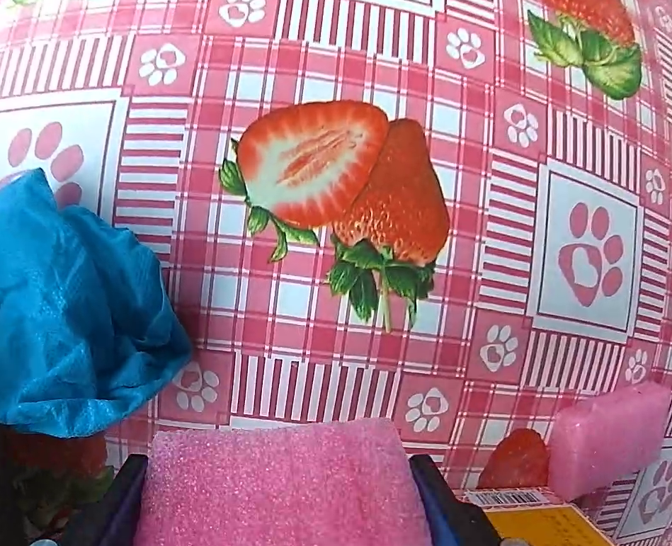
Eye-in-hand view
### Compute the depth of the blue cloth at pixel column 63, row 308 in camera coordinates. Answer in a sentence.
Its depth is about 10.2 centimetres.

### Quick one: depth of the pink sponge at pixel column 282, row 506? Tell me briefly.
Estimated at 8.9 centimetres.

### For this image, determine the depth of pixel column 246, row 513. Tell me briefly.
Around 8.7 centimetres.

